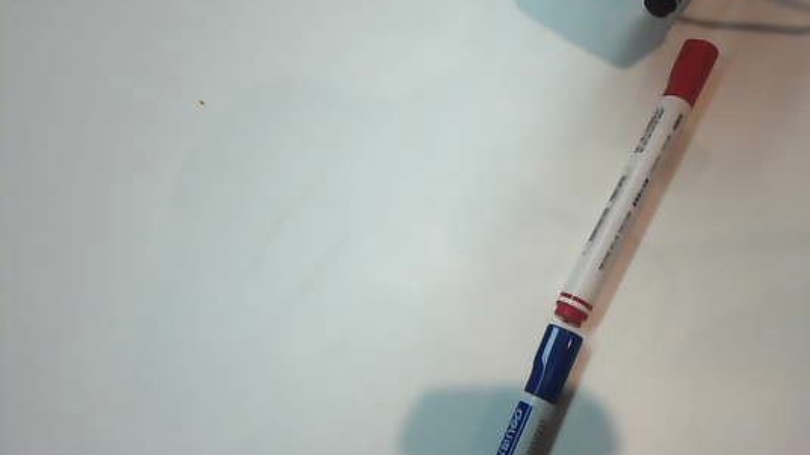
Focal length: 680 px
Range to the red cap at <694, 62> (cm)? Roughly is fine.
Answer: 32 cm from the camera.
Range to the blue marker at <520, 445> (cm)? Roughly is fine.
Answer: 28 cm from the camera.
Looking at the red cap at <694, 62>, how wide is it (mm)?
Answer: Around 17 mm across.
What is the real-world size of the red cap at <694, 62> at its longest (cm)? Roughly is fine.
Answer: 3 cm end to end.
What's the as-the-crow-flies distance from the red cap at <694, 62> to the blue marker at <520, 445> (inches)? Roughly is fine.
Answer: Close to 7 in.
